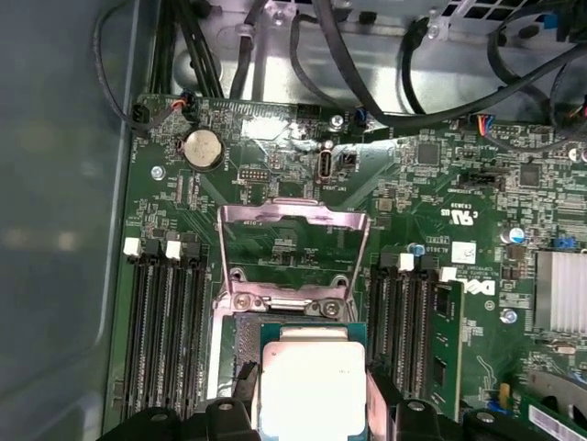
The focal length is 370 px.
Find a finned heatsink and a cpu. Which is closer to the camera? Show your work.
Finned heatsink: at (561, 289), depth ≈ 18.6 cm
Cpu: at (311, 387), depth ≈ 14.8 cm
Compare the depths: 14.8 < 18.6
Closer to the camera: cpu
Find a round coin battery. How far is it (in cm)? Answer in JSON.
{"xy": [203, 148], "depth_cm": 19.2}
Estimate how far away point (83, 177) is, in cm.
15.6
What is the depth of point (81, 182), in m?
0.155
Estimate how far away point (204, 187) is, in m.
0.197
